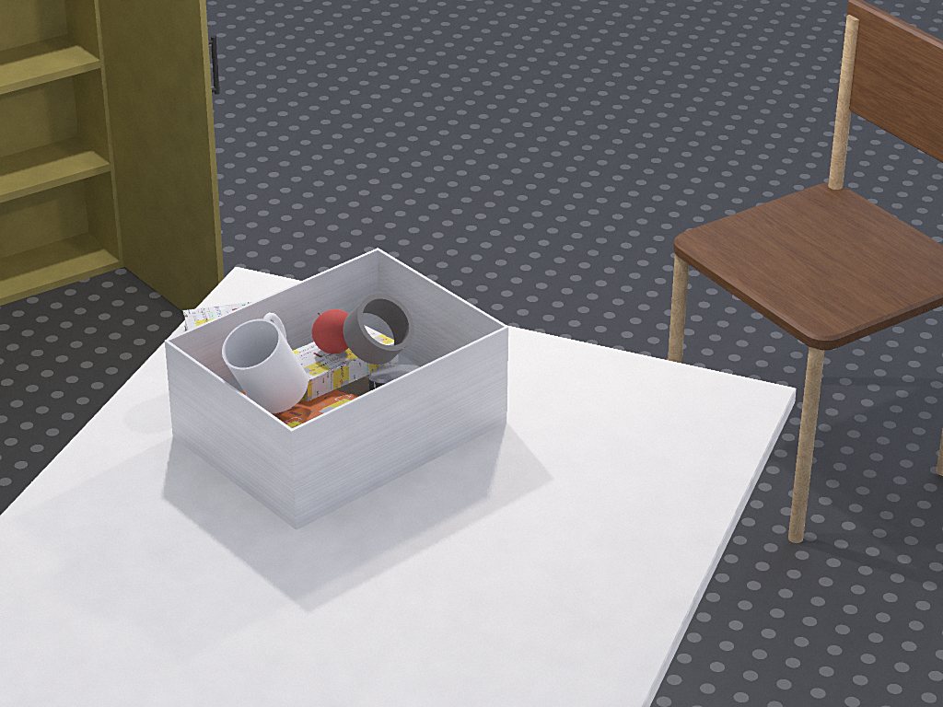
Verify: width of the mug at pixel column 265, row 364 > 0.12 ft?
Yes.
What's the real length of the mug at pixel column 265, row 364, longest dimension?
About 0.4 ft.
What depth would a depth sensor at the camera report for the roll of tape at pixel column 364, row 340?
About 10.3 ft.
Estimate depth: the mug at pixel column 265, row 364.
About 9.9 ft.
